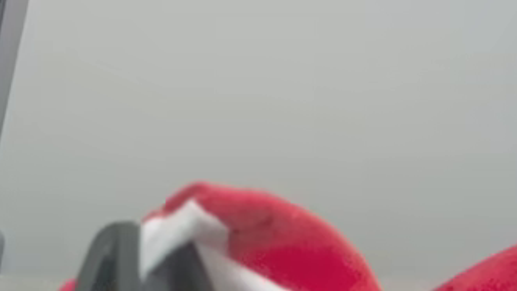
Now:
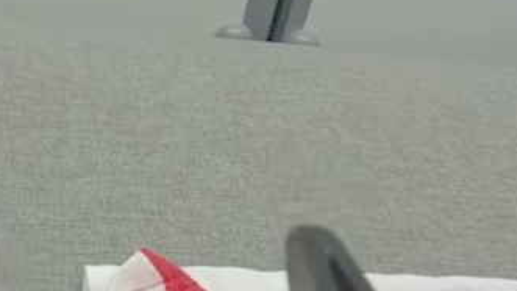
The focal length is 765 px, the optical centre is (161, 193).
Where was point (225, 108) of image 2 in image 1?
out of view
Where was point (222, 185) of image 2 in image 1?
out of view
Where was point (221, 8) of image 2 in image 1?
out of view
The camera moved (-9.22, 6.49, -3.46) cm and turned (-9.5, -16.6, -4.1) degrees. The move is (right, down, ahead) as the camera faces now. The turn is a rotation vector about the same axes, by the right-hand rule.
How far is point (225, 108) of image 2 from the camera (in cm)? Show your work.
Match in image 1: out of view, so can't triangulate
Depth by eye ≈ 37.0 cm
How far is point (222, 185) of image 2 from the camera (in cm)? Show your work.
Match in image 1: out of view, so can't triangulate
Depth by eye ≈ 31.4 cm
